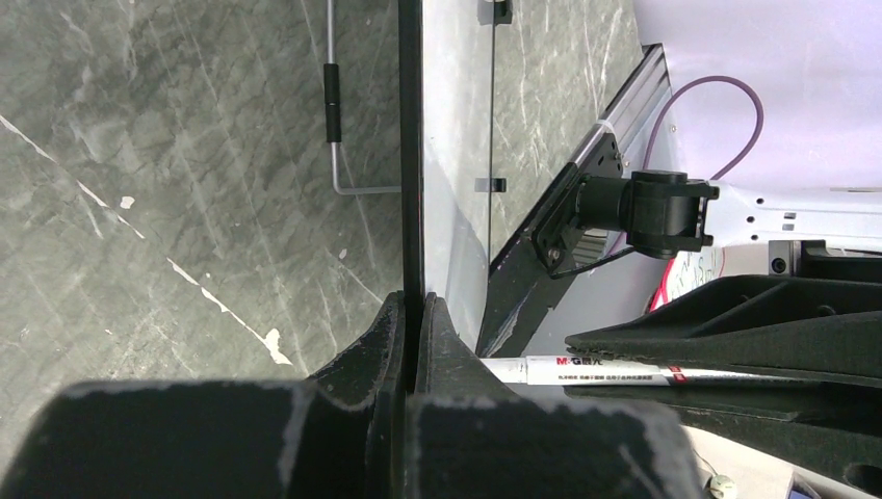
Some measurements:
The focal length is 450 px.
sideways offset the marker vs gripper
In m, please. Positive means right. +0.040
